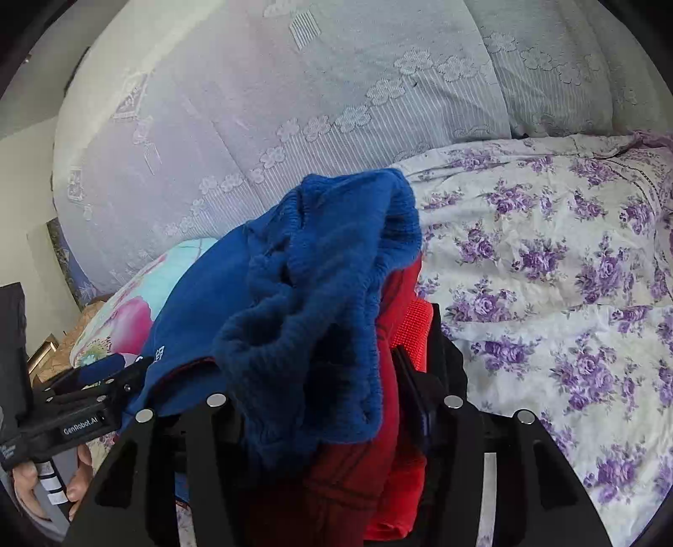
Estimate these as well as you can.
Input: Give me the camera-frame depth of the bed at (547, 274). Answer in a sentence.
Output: It's about 8.0 inches away.
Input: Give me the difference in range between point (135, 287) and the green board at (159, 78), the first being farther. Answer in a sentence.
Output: I'd need a view that shows the green board, and this one doesn't.
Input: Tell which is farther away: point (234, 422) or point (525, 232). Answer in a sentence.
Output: Point (525, 232) is the farther one.
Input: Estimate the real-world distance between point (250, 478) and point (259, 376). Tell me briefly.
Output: Just about 1.5 inches.
